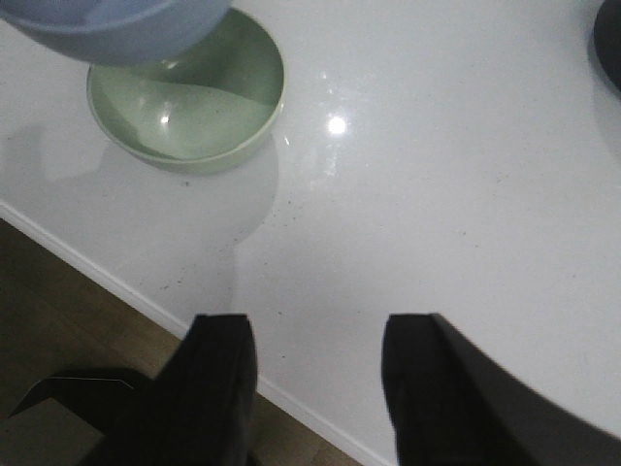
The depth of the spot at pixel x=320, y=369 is 31.6 centimeters.
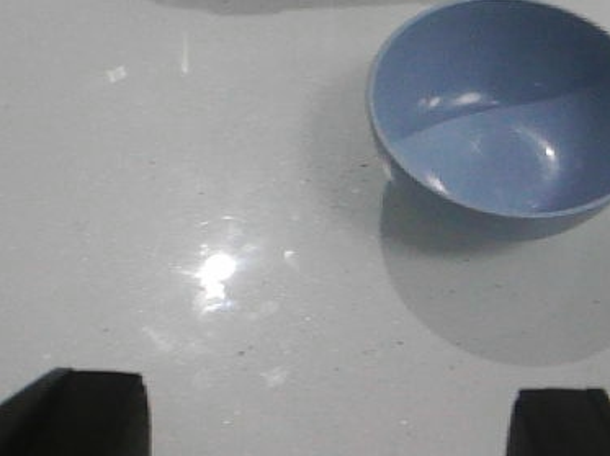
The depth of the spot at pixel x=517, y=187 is 40.2 centimeters.
